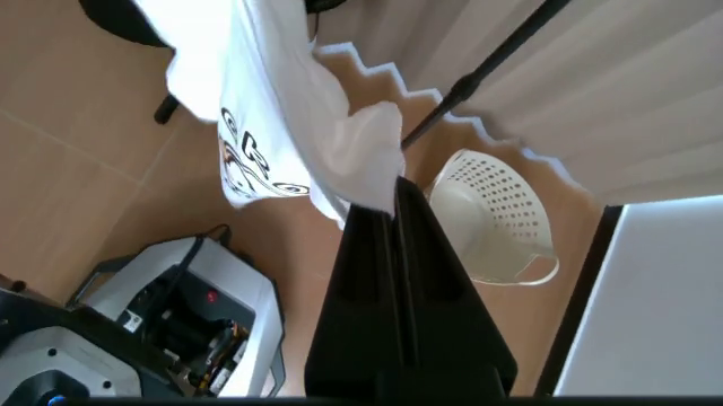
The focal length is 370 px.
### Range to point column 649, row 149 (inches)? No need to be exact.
roughly 43 in

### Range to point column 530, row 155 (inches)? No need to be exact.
roughly 58 in

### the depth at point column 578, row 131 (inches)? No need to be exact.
roughly 47 in

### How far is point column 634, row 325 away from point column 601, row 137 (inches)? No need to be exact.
roughly 24 in

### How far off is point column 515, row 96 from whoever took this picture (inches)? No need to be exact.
roughly 47 in

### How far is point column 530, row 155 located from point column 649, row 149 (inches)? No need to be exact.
roughly 17 in

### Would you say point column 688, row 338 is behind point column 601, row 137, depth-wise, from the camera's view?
nope

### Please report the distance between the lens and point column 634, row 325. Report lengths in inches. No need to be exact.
roughly 45 in

